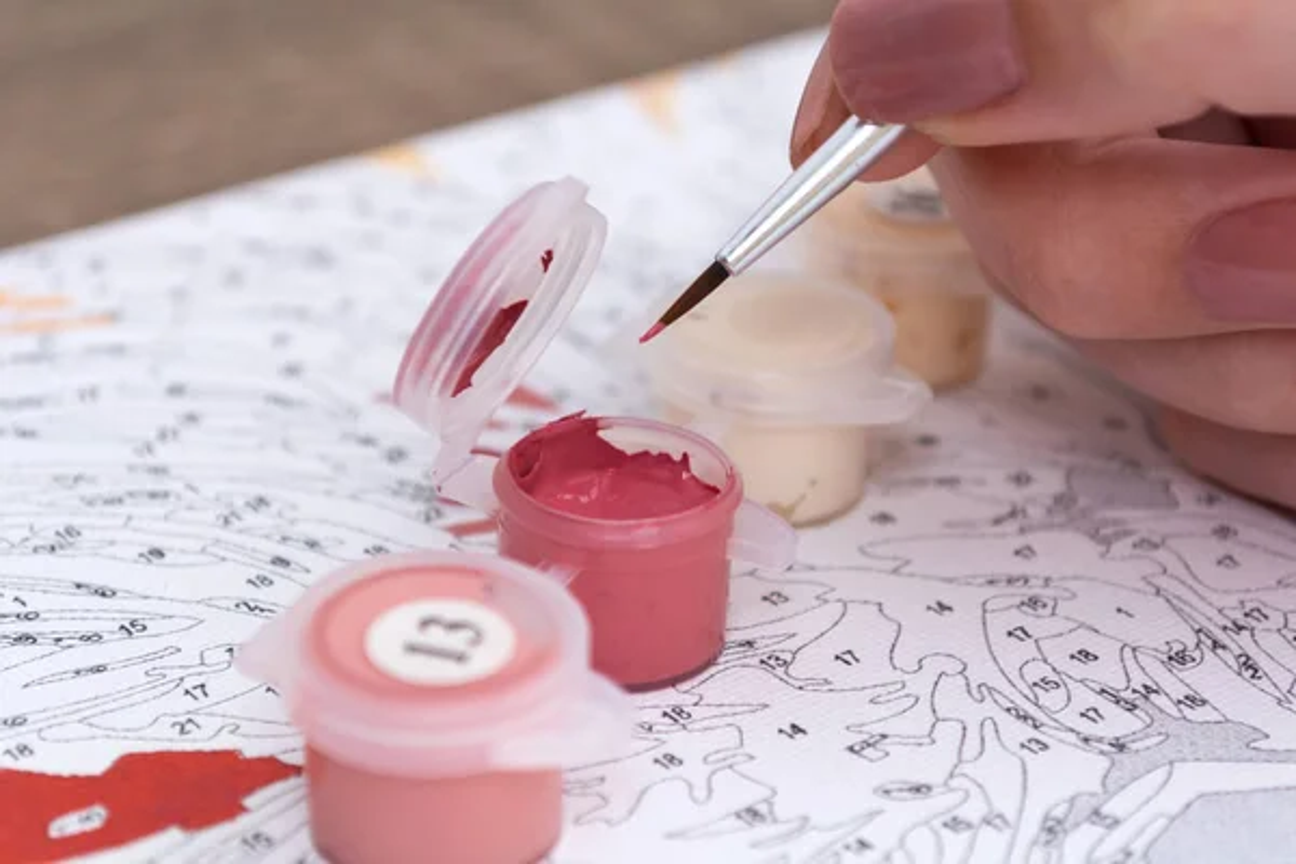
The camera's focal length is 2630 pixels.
Q: The white paint container seen at [787, 387] width? No need to be exact. Write numbers in words.
A: Two centimetres
